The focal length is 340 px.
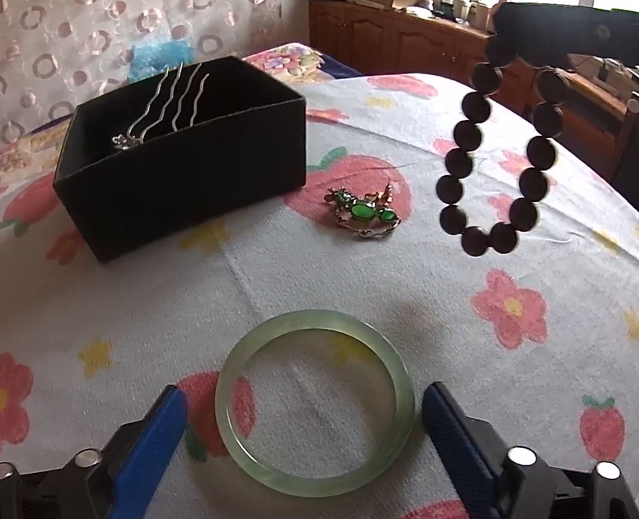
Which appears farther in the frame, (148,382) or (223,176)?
(223,176)

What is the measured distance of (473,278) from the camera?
0.16 m

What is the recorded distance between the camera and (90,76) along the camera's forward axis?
1.36 meters

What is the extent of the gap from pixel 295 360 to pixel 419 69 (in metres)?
1.65

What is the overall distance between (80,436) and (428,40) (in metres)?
1.68

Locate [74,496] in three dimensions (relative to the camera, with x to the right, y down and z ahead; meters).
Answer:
(-0.053, 0.050, 0.045)

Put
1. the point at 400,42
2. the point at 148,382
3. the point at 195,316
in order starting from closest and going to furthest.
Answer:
the point at 148,382, the point at 195,316, the point at 400,42

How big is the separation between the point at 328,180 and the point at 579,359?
173 mm

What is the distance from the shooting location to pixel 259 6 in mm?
1602

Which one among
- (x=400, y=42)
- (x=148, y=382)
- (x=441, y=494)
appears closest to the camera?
(x=441, y=494)

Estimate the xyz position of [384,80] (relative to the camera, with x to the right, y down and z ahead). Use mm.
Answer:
(75, -206, 346)

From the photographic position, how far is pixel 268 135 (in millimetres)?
160

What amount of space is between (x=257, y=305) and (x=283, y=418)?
0.167 ft

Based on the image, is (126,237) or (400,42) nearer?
(126,237)

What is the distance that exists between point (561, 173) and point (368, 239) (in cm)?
21.8

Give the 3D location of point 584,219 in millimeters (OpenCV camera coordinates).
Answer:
(202, -37, 200)

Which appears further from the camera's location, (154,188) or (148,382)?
(154,188)

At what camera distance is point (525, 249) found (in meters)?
0.17

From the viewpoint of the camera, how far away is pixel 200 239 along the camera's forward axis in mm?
169

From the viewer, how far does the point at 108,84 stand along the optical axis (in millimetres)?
1470

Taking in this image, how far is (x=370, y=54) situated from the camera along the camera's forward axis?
5.212 ft

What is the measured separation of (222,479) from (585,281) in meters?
0.21

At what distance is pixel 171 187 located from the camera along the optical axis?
0.498ft
